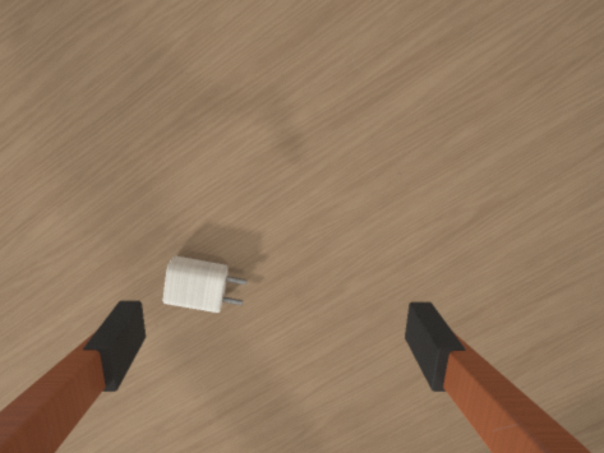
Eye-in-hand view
What's the depth to the spot at pixel 468,305 (inches)? No need to be exact. Write numbers in words.
Answer: Thirteen inches.
What's the depth to the charger @ 198,285 (inches)? No need to be exact. Write numbers in words.
Answer: Eleven inches.
What's the depth to the spot at pixel 599,356 (inches)? No need to be exact. Write numbers in words.
Answer: Fourteen inches.
What's the depth to the spot at pixel 64,278 (inches)? No need to be exact. Write numbers in words.
Answer: Twelve inches.
What's the depth to the spot at pixel 285,32 (inches)? No need to be exact. Write numbers in words.
Answer: Ten inches.
What's the depth to the spot at pixel 84,13 (inches)? No need to be exact. Write numbers in words.
Answer: Ten inches.
Please tell me the depth of the spot at pixel 401,364 as seen from the camera. Answer in inches. No need to be exact. Write numbers in words.
Answer: Fourteen inches.
From this vantage point, how far off is the spot at pixel 387,162 (inches)? No need to be exact. Write numbers in words.
Answer: Twelve inches.
